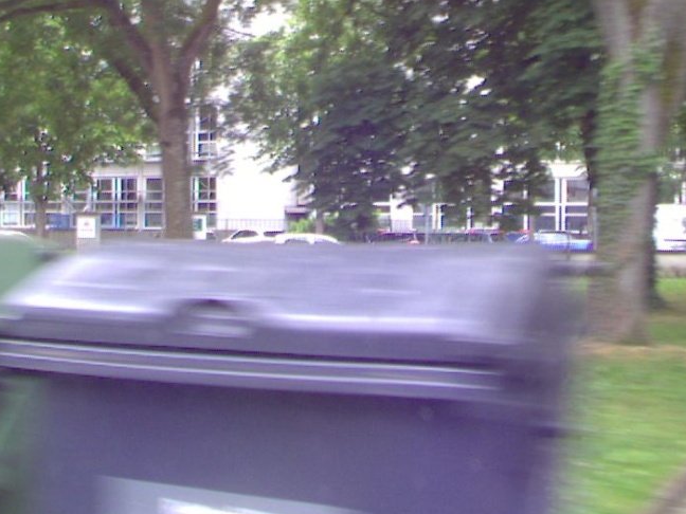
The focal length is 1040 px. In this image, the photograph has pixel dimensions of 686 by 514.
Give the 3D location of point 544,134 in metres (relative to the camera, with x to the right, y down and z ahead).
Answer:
(3.01, -1.75, 15.39)

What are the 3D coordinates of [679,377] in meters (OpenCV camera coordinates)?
(2.97, 1.02, 9.24)

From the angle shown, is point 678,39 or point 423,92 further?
point 423,92

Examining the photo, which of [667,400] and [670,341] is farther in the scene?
[670,341]

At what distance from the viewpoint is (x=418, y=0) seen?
2016 cm

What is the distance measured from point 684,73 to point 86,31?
32.1 ft

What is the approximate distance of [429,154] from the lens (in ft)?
58.1

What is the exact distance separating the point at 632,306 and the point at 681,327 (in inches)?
149

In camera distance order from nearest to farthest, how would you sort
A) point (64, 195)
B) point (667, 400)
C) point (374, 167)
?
point (667, 400)
point (374, 167)
point (64, 195)

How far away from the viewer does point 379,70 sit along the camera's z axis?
61.4ft

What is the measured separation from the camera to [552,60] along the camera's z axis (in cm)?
1538

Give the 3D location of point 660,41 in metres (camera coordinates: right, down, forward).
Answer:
(3.26, -2.12, 10.57)

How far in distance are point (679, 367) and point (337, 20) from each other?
1488cm

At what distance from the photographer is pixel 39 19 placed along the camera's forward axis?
56.1ft

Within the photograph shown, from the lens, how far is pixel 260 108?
2257cm

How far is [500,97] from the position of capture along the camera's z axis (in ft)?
56.3

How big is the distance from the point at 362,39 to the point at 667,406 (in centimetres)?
1662

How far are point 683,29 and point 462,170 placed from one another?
6271mm

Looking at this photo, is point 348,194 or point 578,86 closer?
point 578,86

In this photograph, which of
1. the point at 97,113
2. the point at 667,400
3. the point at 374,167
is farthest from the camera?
the point at 97,113

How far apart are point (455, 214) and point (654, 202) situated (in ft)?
21.3

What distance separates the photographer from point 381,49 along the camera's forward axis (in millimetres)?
23234

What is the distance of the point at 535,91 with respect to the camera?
1901cm
